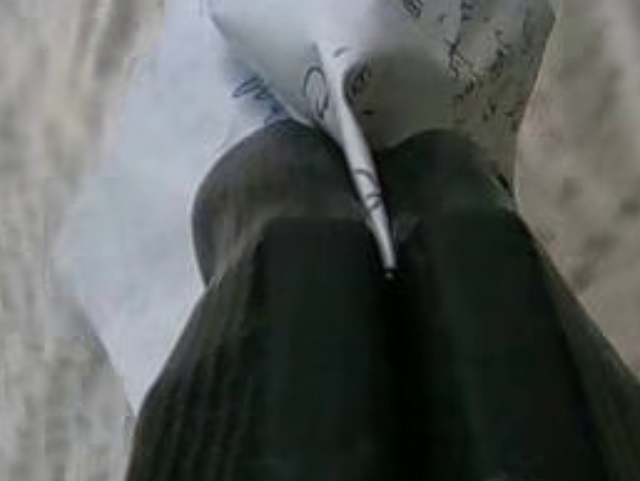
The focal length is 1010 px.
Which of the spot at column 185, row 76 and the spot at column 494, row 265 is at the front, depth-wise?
the spot at column 494, row 265
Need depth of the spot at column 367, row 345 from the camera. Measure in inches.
2.6 inches
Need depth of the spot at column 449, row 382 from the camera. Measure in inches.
2.6 inches
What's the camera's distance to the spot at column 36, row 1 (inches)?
10.1 inches
